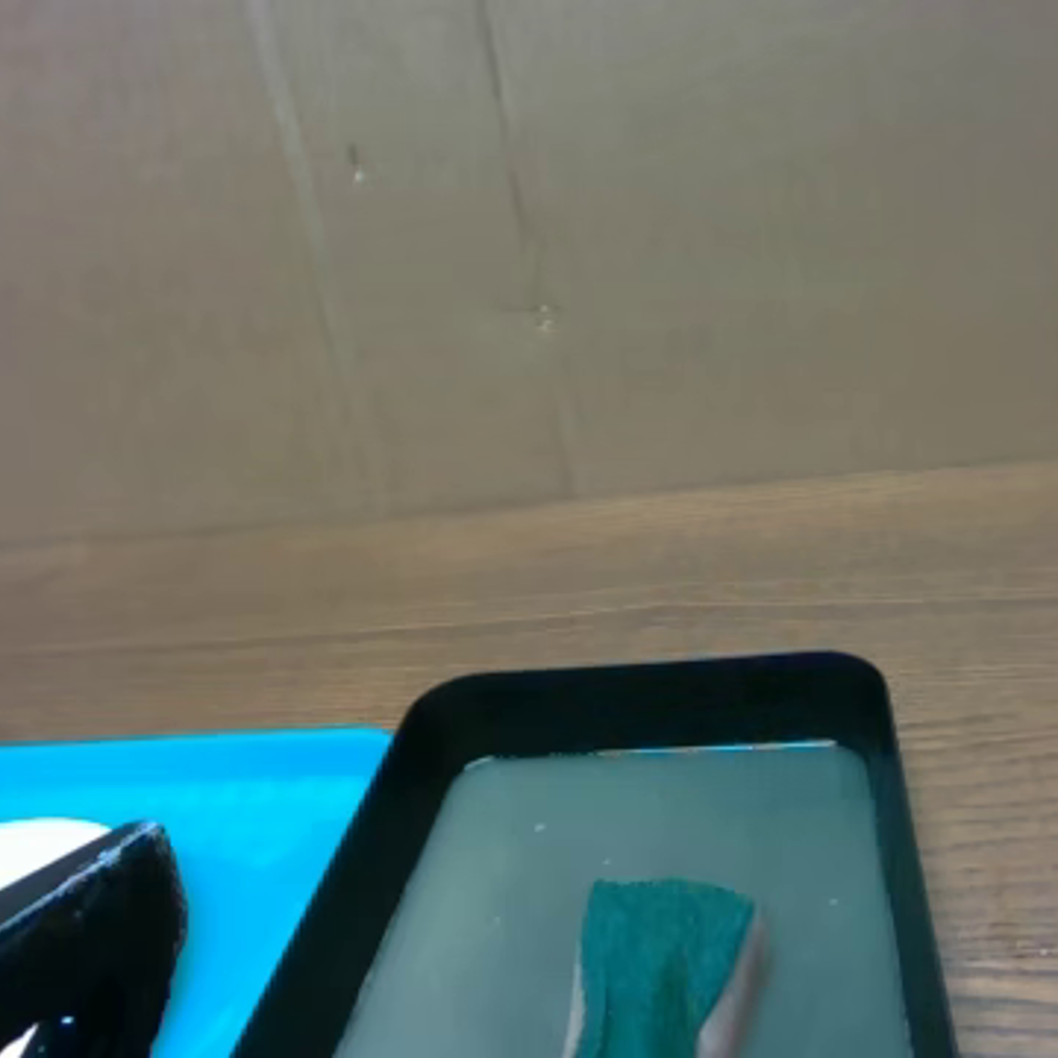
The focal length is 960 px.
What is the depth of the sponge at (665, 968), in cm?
28.0
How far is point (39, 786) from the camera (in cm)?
43.8
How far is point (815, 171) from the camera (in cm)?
55.1
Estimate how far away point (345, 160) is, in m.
0.58
